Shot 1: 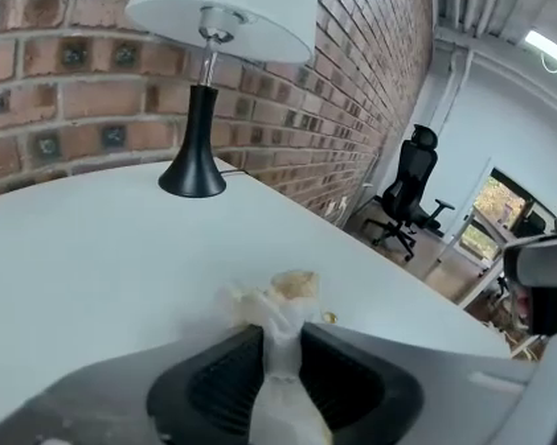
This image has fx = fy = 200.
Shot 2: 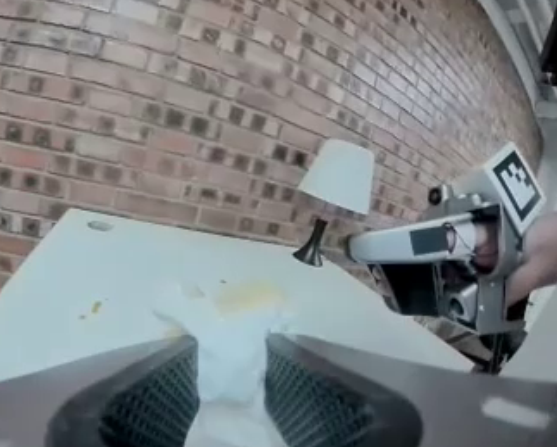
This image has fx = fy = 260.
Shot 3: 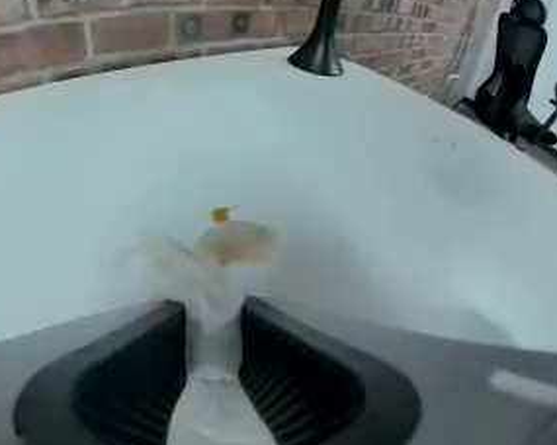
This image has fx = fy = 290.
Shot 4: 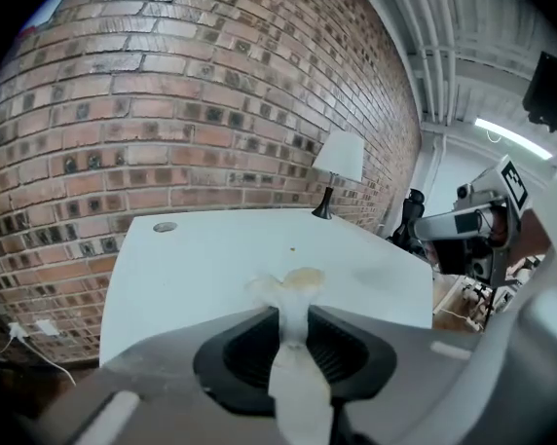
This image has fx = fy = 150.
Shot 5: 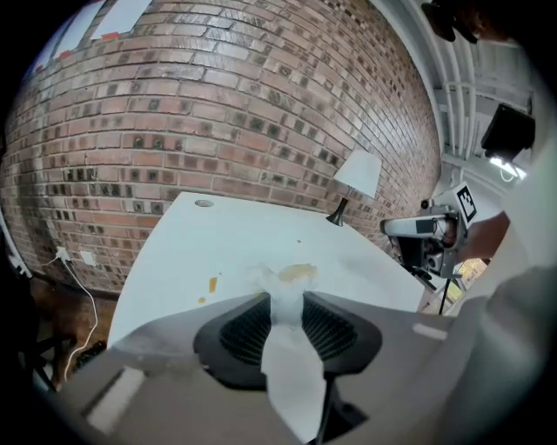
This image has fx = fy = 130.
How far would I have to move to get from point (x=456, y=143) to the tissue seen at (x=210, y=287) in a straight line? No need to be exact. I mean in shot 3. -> 39 cm
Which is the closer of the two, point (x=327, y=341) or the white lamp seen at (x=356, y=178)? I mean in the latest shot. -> point (x=327, y=341)
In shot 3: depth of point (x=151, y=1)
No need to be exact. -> 29 cm
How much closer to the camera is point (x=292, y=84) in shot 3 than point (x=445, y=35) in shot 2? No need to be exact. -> 63 cm
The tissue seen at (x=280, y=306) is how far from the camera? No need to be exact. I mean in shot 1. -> 11 cm
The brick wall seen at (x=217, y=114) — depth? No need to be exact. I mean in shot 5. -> 33 cm
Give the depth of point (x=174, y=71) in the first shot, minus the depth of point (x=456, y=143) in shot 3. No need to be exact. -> -12 cm
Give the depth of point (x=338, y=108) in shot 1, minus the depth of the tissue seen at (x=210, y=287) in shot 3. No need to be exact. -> 60 cm
